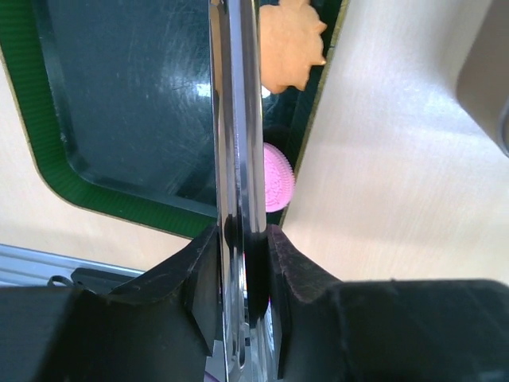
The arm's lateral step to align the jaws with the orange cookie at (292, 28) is two centimetres to the right.
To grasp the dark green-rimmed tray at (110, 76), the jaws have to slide left.
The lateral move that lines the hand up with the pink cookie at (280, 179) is two centimetres to the right.
